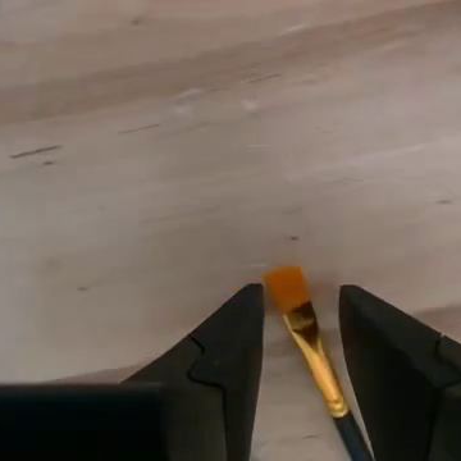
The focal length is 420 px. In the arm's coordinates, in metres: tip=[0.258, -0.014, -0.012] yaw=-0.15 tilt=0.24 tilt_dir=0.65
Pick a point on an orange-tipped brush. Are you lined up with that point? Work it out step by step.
Orange-tipped brush: pixel (307, 336)
Where the gripper would land: (302, 305)
Offset right in the image ≈ 0.002 m
Offset up in the image ≈ -0.009 m
Image right, in the arm's axes = (cos(yaw), sin(yaw)) = (cos(-0.15), sin(-0.15)) = (0.989, -0.149)
Image up, in the arm's axes = (-sin(yaw), cos(yaw)) = (0.149, 0.989)
Move = offset right × image right + offset up × image up = 0.002 × (0.989, -0.149) + (-0.009) × (0.149, 0.989) = (0.001, -0.009) m
Target = tip + move = (0.258, -0.014) + (0.001, -0.009) = (0.259, -0.023) m
Distance to move = √(0.001² + (-0.009)²) = 0.009 m
Lined up (within 0.02 m)? 0.009 < 0.02, so yes
